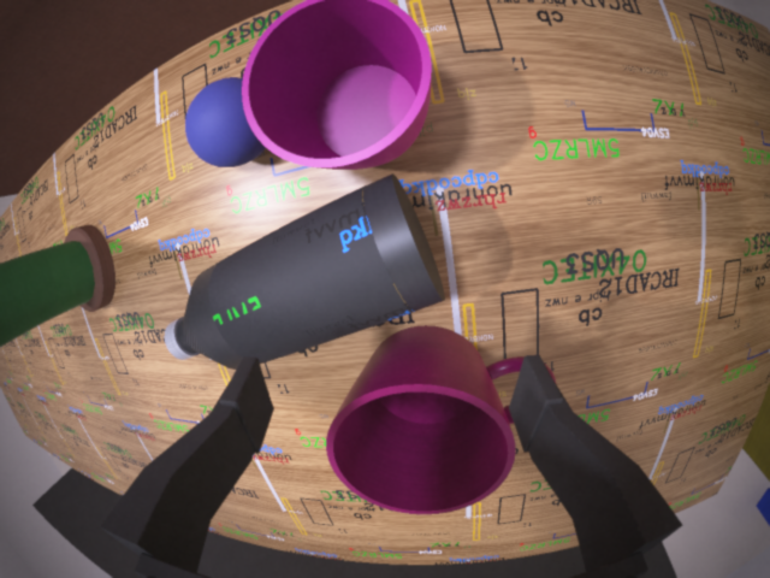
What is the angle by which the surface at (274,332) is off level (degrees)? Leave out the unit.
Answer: 22
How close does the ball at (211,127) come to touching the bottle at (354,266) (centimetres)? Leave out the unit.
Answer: 4.7
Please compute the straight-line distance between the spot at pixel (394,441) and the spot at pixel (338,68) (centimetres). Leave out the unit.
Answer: 24.4
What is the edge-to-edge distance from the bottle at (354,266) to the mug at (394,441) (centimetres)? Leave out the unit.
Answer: 1.8
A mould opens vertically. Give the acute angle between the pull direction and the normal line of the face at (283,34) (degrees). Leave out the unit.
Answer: 89
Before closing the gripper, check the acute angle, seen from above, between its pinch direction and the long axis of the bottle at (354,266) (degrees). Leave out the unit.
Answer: 23
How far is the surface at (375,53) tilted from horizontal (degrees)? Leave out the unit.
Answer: 84
